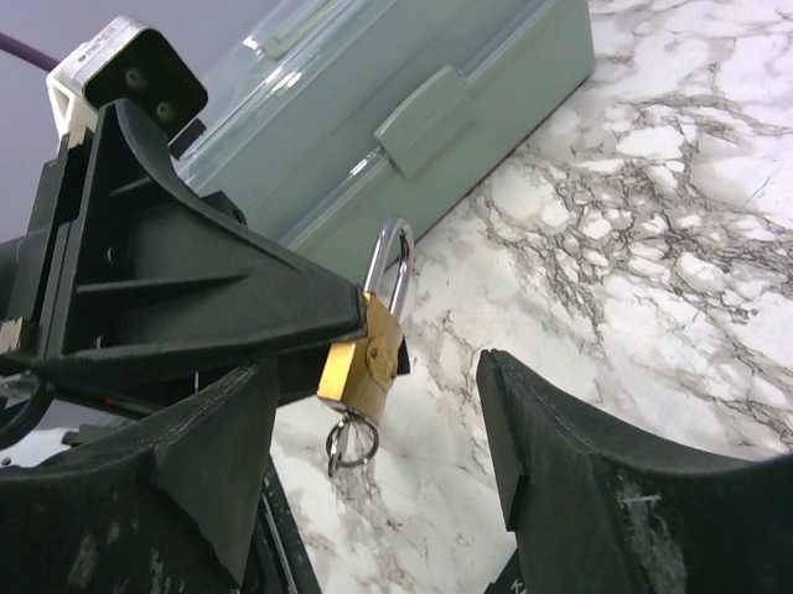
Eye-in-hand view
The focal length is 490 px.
Operator: How big is the gap between the gripper tips and the small brass padlock?
a. 3.0 cm
b. 4.9 cm
c. 7.8 cm
d. 1.9 cm
Robot: d
